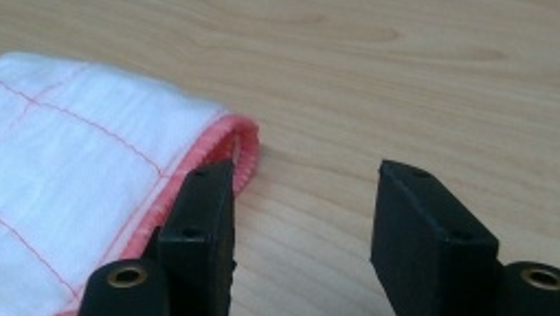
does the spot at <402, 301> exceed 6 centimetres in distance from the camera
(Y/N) Y
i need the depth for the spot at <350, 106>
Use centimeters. The distance between the lens and the spot at <350, 106> is 21.1 centimetres.
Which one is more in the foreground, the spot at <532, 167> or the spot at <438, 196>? Between the spot at <532, 167> and the spot at <438, 196>, the one that comes first in depth is the spot at <438, 196>.
